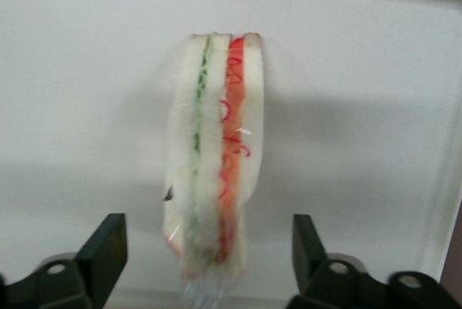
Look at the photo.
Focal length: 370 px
### Which way should the end effector shift to line up with the tray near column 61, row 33, left or right?
Left

### Along the gripper's forward direction, how far do the fingertips have left to the tray?
0.093 m

